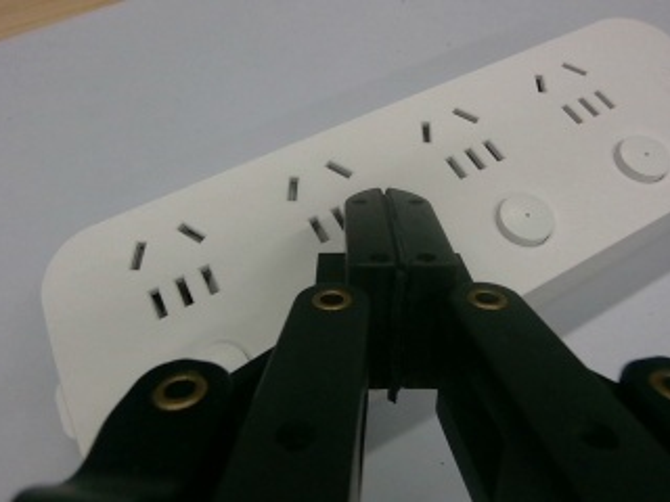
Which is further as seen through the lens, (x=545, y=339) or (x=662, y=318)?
(x=662, y=318)

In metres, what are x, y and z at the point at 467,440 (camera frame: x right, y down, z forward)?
(0.022, 0.031, 0.073)

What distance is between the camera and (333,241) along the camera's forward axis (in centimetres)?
11.1

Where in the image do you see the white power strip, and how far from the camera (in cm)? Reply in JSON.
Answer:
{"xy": [419, 164], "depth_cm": 12.4}

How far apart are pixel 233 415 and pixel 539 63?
13.7 centimetres

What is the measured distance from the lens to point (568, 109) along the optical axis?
13.3 cm

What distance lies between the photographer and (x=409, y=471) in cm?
12.0

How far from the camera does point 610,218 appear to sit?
0.115 m

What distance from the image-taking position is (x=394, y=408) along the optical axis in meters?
0.127

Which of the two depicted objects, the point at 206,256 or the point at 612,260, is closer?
the point at 206,256

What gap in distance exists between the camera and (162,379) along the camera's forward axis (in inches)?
2.54

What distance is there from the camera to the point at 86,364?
101 millimetres

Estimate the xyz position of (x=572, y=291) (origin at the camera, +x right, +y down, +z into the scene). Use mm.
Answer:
(75, 13, 141)

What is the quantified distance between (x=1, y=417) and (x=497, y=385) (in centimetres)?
13.5

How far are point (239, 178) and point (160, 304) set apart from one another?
0.125 feet

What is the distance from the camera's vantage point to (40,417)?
12.7 centimetres

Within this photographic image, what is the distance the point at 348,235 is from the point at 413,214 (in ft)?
0.050
